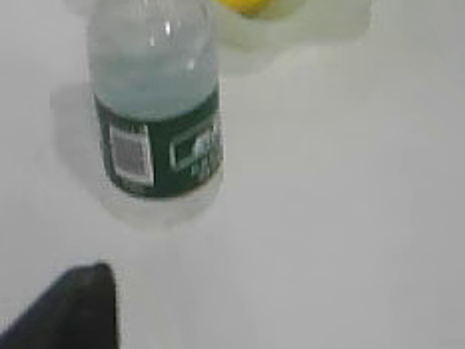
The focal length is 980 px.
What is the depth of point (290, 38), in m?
0.570
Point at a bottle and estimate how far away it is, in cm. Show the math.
Location: (150, 44)
Edge pixels: (88, 54), (213, 47)
Size in pixels = √((213 − 88)² + (54 − 47)²) = 125 px
Physical size ≈ 5.6 cm
Distance = focal length × physical size / size in pixels = 980 × 5.6 / 125 = 43.9 cm
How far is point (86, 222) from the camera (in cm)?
49.4
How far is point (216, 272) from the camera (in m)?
0.469
